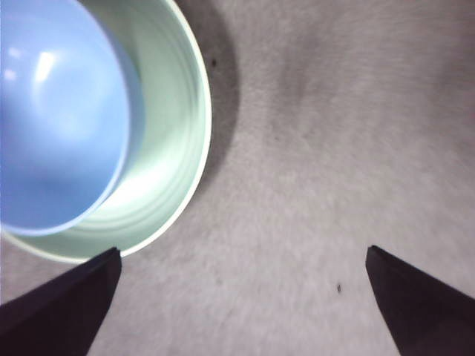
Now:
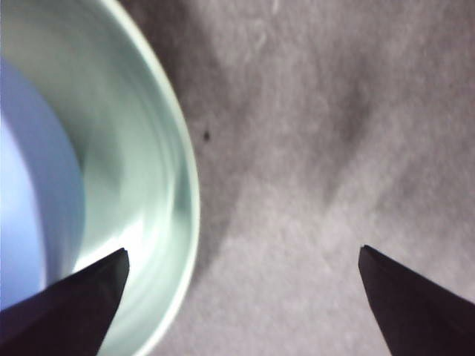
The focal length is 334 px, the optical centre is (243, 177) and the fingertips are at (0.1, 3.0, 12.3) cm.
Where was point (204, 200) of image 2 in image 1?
[216, 107]
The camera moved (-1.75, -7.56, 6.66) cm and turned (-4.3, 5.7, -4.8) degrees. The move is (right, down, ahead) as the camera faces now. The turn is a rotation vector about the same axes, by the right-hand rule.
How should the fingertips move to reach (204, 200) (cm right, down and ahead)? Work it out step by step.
Same point in image 1: (216, 107)
Lens distortion: small
With the camera's turn undone = (216, 107) rotated by (4.3, -5.7, 4.8) degrees = (189, 76)
Parallax in y = 76 − 200 = -124 px
Pixels from centre = 76 − 177 = -101 px
Depth = (focal length × move down − pixels from centre × move ahead) / parallax = (334 × (-7.56) − (-101) × 6.66) / (-124) = (-2525.04 − (-672.66)) / (-124) = -1852.38 / (-124) = 14.9 cm
Right of the camera = (x − centre x) × depth / focal length = (204 − 243) × 14.9 / 334 = -1.7 cm
Down from the camera = (y − centre y) × depth / focal length = (200 − 177) × 14.9 / 334 = 1.0 cm
From the fingertips = (right, down, depth) − fingertips = (-1.7, 1.0, 14.9) − (0.1, 3.0, 12.3) = (-1.8, -2.0, 2.6) cm
Is that point where the fingertips would close? no
